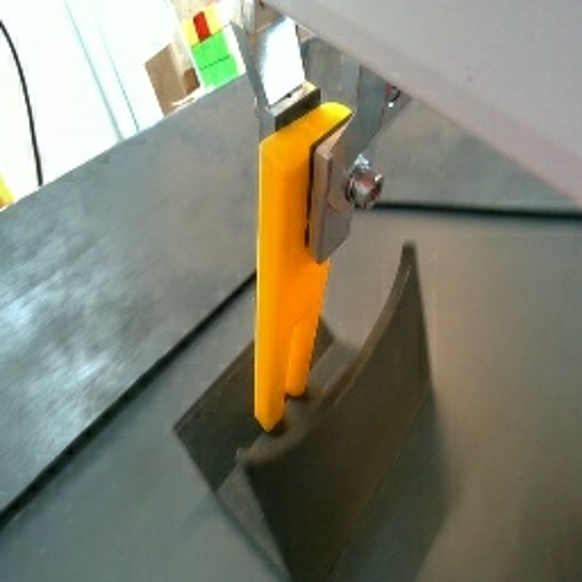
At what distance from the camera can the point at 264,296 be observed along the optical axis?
0.167 meters

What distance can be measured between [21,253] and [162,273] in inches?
5.23

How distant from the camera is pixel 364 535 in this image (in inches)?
6.85

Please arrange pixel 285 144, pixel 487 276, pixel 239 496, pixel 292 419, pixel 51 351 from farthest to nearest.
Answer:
pixel 51 351 > pixel 487 276 > pixel 292 419 > pixel 239 496 > pixel 285 144

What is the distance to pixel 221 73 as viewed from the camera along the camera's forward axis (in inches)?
46.77

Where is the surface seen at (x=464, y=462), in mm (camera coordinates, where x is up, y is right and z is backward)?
(-65, 92, -180)

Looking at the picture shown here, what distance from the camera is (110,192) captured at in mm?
392

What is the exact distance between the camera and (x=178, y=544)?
0.207m

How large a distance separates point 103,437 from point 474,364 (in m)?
0.293

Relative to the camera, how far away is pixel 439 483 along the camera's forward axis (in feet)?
0.584

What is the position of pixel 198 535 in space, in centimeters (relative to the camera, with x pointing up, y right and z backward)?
(-10.6, -5.0, -20.6)

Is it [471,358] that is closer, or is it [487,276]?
[471,358]

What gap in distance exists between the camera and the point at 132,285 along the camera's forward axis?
0.359 metres

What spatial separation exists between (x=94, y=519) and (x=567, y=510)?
0.272m

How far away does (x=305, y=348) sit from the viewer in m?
0.214

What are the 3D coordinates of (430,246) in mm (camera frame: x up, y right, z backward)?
(32, 134, -325)

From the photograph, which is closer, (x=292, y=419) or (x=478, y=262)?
(x=292, y=419)

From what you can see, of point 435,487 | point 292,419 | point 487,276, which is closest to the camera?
point 435,487

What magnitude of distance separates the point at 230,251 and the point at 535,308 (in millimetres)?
286

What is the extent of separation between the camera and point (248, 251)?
409 mm

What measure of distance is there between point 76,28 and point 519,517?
586 mm

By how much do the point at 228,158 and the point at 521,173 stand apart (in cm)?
31.8
